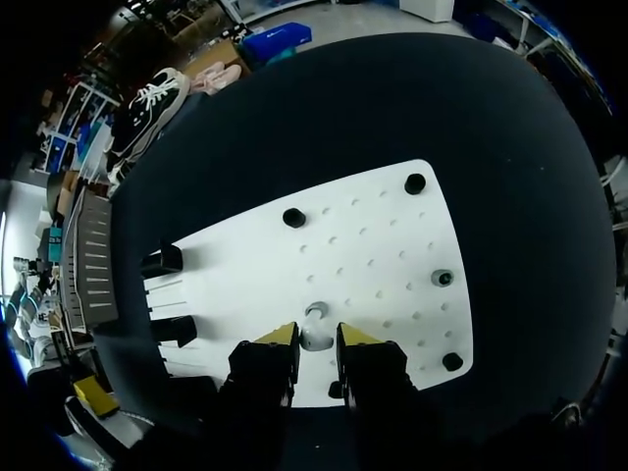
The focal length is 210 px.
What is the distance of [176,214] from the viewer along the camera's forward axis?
0.584ft

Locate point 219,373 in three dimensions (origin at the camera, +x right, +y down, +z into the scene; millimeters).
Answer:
(-88, 113, 144)

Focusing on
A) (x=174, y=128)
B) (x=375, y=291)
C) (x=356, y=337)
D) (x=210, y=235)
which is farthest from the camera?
(x=174, y=128)

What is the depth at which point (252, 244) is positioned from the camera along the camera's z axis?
0.471 feet

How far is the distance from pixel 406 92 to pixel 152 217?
0.303 m

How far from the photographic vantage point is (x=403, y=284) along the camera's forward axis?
119mm

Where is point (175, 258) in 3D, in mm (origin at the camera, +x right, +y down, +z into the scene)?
(-116, 10, 138)

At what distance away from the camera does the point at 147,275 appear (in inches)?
5.68

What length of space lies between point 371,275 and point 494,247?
0.098 m

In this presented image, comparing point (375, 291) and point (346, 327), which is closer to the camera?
point (346, 327)

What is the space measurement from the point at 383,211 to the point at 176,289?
0.190m

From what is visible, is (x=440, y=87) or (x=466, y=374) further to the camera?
(x=440, y=87)

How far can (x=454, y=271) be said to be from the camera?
112mm

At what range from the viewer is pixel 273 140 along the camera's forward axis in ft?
0.517

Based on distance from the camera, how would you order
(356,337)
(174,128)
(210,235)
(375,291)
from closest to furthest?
(356,337), (375,291), (210,235), (174,128)

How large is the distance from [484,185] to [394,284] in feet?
0.346

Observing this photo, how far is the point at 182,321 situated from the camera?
0.434 feet

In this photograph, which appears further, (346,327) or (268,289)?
(268,289)

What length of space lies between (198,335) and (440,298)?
193 millimetres

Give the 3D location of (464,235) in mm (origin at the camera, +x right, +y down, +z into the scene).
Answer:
(101, -8, 118)

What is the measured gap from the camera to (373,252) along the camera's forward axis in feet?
0.409

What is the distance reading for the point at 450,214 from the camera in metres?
0.121

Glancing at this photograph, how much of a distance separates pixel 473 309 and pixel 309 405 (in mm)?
140
